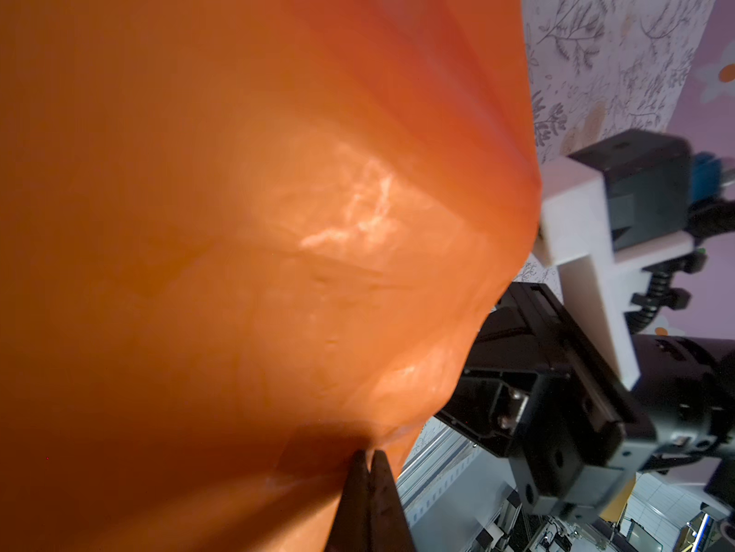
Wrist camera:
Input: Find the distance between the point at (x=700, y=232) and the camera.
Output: Roughly 0.111 m.
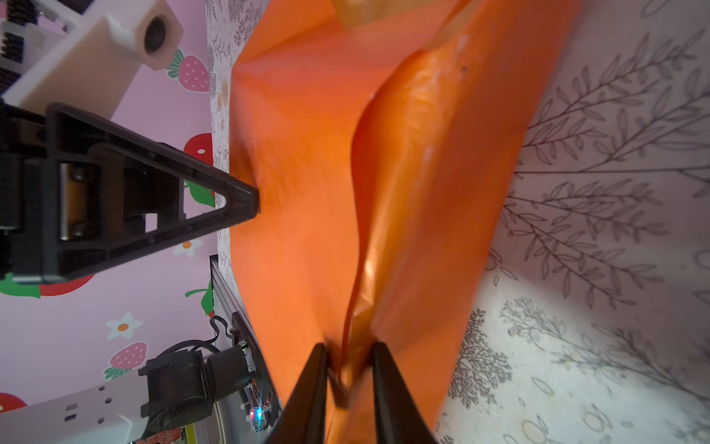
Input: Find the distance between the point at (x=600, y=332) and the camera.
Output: Roughly 0.091 m.
